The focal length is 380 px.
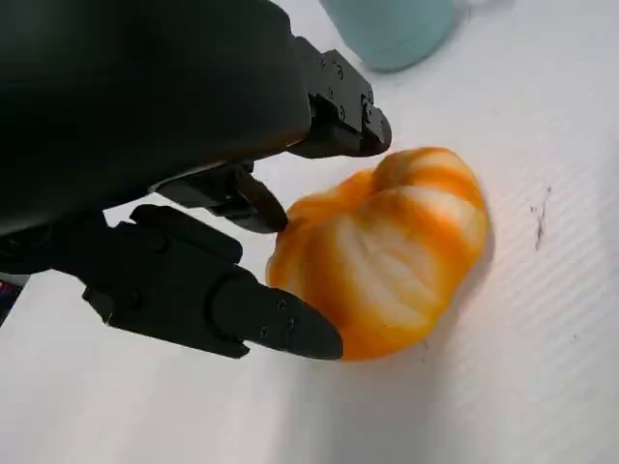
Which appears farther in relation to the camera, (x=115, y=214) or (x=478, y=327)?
(x=115, y=214)

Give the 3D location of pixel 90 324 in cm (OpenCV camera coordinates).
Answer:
(-19.6, 8.0, 33.0)

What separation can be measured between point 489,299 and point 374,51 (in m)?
0.179

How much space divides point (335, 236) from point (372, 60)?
0.174 meters

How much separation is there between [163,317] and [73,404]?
269 millimetres

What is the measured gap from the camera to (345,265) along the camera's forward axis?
13.7cm

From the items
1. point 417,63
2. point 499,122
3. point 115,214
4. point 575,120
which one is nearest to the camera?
point 575,120

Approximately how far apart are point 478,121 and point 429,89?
0.049 metres

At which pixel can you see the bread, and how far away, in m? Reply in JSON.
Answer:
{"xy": [387, 255], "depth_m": 0.140}

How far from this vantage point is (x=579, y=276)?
14.4 centimetres

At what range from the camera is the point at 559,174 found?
0.168 m

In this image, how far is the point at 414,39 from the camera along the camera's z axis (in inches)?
9.48

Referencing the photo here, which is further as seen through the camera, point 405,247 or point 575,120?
point 575,120

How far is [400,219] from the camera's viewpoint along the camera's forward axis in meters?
0.145

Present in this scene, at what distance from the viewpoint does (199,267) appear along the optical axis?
9.5 cm

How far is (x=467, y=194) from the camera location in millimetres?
149

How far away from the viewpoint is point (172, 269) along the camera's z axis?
0.090 metres

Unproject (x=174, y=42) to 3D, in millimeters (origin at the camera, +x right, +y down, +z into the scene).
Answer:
(-23, -32, 62)
